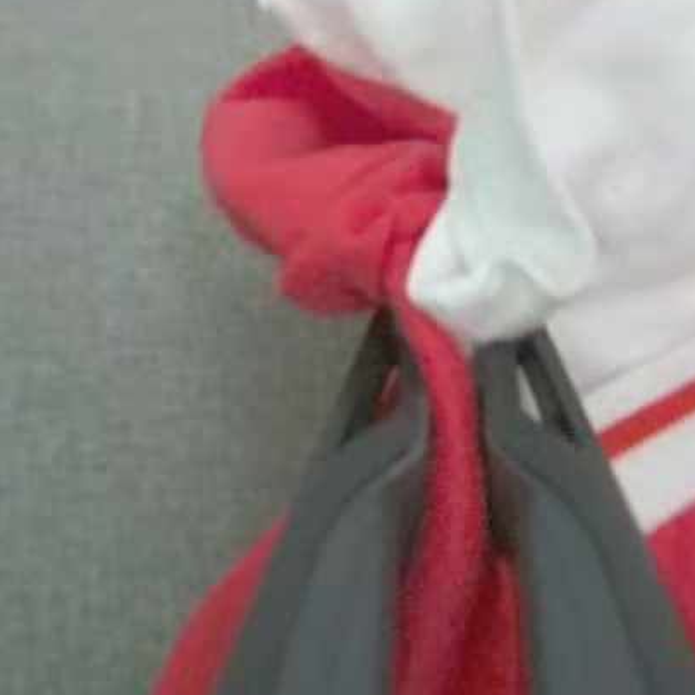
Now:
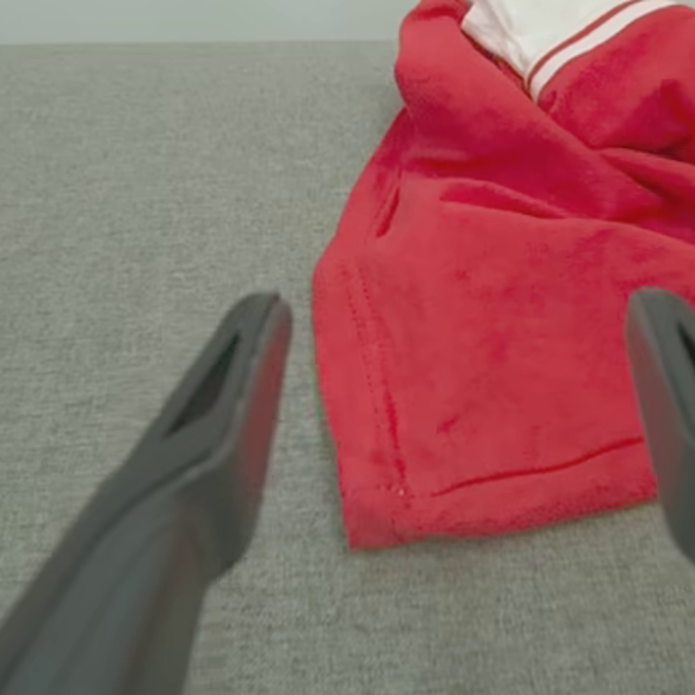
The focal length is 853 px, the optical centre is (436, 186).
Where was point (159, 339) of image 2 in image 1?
out of view
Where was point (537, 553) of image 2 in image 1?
out of view
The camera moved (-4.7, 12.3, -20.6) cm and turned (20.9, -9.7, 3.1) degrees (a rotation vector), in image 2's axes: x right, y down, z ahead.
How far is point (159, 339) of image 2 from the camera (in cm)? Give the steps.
Match in image 1: out of view, so can't triangulate
Estimated depth: about 23.3 cm
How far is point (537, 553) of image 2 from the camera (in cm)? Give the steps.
Match in image 1: out of view, so can't triangulate
Estimated depth: about 18.5 cm
